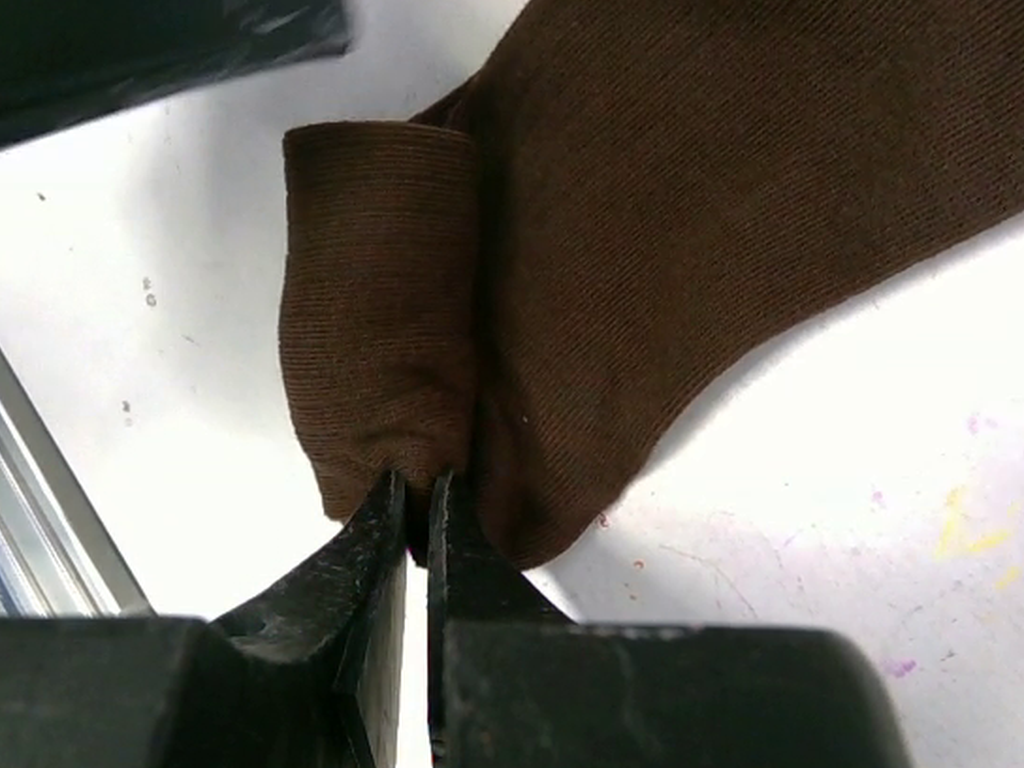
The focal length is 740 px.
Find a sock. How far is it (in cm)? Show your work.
Pixel: (379, 309)
Edge pixels: (529, 4), (754, 345)
Size in pixels = sqrt((754 - 529)^2 + (345 - 4)^2) = 409 px
Actual size: about 7.4 cm
Distance = focal length * actual size / size in pixels = 740 * 7.4 / 409 = 13.4 cm
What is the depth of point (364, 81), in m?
0.17
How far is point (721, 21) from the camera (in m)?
0.12
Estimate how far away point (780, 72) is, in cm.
11.5
